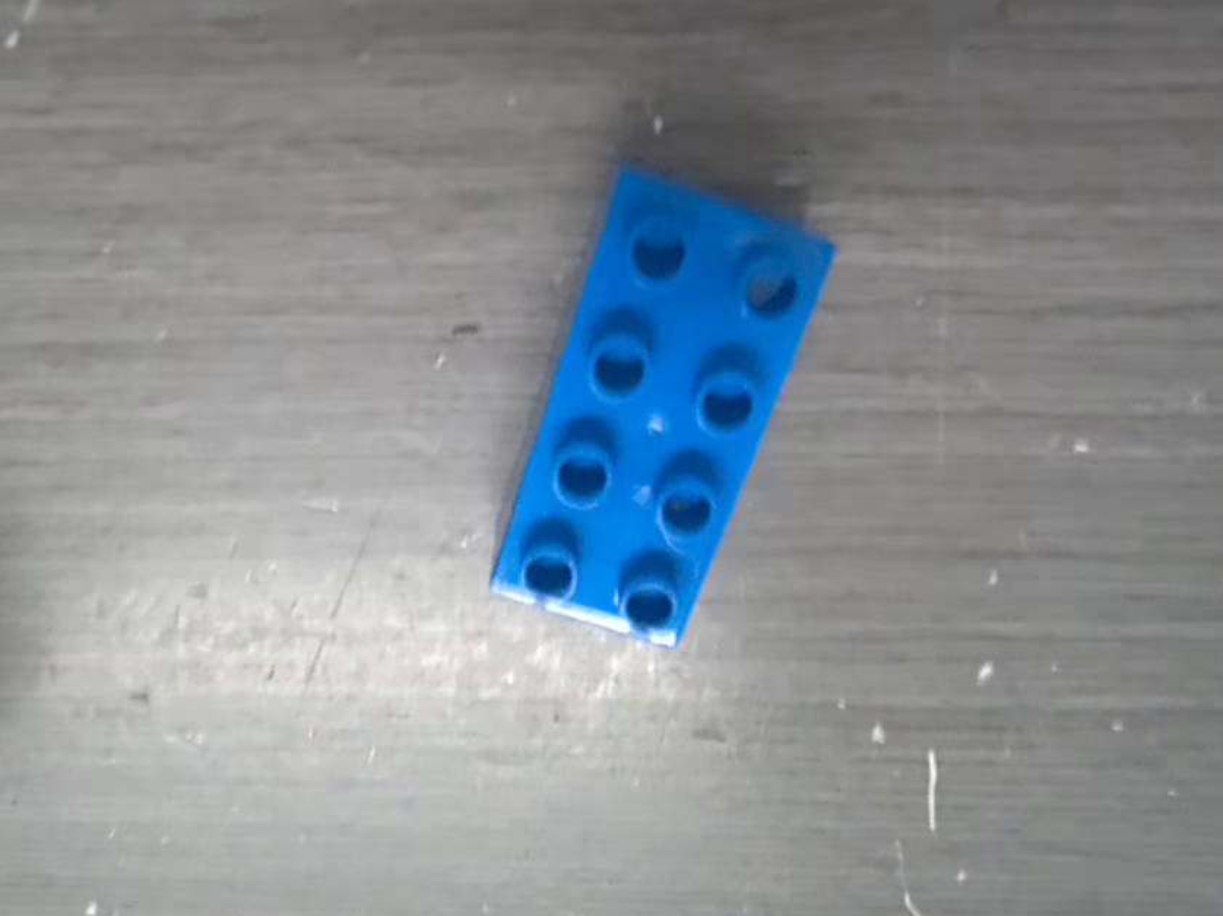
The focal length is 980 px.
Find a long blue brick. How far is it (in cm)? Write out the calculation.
Location: (662, 412)
Endpoints: (596, 624), (730, 201)
Span in pixels = √((730 - 596)² + (624 - 201)²) = 444 px
Actual span ≈ 6.2 cm
Distance = focal length × actual span / span in pixels = 980 × 6.2 / 444 = 13.7 cm
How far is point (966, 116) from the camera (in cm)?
14.4
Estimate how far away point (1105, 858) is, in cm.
18.3
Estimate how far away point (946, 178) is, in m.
0.147
